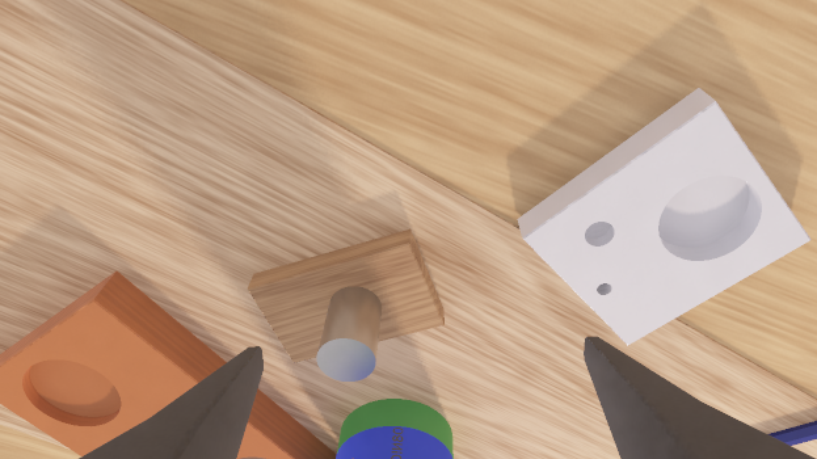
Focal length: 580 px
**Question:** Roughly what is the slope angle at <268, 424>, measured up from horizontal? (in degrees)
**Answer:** 90

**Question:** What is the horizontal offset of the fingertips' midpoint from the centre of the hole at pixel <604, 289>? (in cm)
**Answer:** 7.4

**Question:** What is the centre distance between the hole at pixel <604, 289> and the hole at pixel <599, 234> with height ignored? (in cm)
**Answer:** 2.4

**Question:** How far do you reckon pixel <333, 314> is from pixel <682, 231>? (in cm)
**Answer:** 12.7

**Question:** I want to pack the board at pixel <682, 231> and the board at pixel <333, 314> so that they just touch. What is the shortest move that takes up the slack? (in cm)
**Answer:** 3.8

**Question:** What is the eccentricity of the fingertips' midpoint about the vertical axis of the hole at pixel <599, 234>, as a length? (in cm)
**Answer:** 6.0

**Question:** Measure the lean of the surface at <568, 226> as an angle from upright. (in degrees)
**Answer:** 90

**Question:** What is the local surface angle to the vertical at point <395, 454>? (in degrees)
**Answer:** 0

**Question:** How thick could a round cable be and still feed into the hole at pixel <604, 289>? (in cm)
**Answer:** 0.5

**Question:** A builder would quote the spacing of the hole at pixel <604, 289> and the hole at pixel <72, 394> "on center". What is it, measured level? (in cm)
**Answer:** 21.4

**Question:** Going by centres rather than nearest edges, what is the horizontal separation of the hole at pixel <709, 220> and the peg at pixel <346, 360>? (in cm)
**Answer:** 12.8

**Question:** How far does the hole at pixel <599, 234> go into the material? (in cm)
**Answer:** 0.5

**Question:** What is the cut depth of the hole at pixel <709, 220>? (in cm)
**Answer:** 0.9

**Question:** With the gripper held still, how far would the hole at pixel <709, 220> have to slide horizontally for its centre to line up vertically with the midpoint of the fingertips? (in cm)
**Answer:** 9.5

